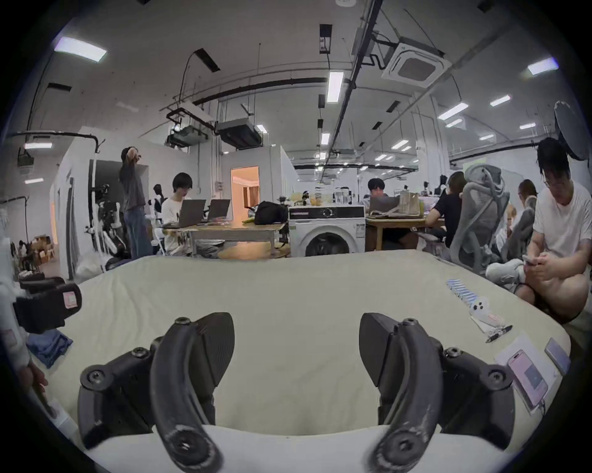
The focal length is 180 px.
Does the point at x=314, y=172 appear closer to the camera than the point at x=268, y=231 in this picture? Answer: No
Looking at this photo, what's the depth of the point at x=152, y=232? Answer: 3.69 meters
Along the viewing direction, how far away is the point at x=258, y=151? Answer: 5.85 meters
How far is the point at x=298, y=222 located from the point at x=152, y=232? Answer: 4.53 meters
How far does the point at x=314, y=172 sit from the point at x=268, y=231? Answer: 7.09 meters
